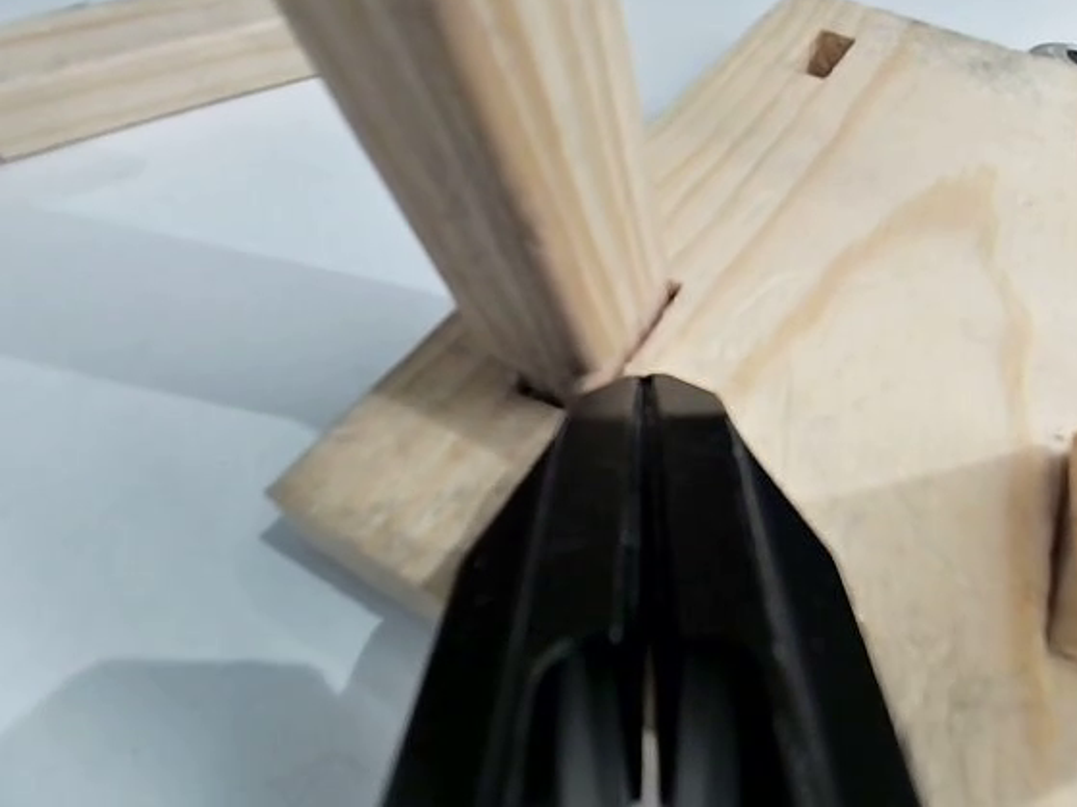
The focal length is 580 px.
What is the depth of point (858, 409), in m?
0.104
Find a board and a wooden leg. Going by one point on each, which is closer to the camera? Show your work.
Board: pixel (927, 291), depth ≈ 12.1 cm
Wooden leg: pixel (455, 8), depth ≈ 5.5 cm
Depths: 5.5 < 12.1
Closer to the camera: wooden leg
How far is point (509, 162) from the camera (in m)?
0.066
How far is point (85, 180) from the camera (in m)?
0.162
